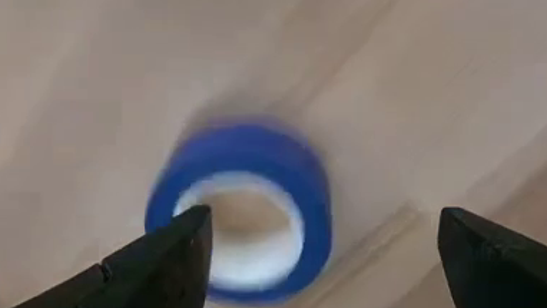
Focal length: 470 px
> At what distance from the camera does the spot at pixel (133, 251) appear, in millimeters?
81
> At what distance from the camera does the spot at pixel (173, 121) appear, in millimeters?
164
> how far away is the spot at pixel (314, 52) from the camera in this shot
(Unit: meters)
0.149
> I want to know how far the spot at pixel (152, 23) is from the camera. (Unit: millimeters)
150
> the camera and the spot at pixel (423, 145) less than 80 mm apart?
No
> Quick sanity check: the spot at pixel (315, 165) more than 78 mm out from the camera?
Yes
